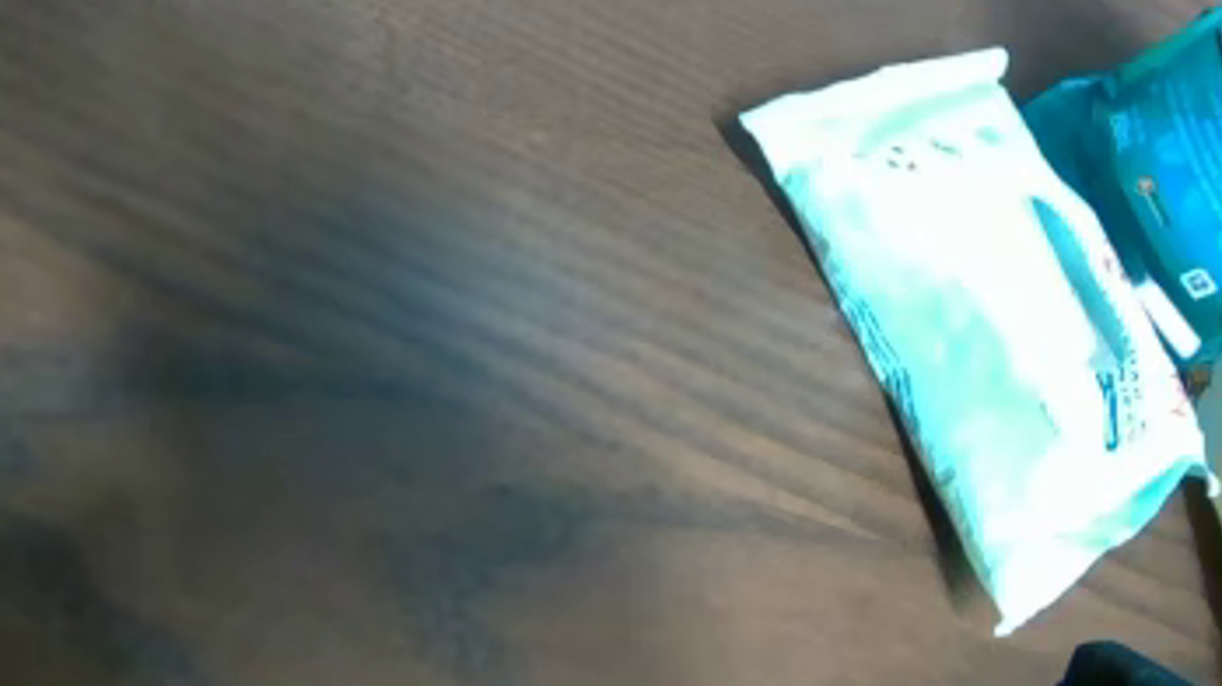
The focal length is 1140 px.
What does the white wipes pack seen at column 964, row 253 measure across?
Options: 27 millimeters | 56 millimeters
56 millimeters
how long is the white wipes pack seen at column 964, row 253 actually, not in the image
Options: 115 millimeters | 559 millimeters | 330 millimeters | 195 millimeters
115 millimeters
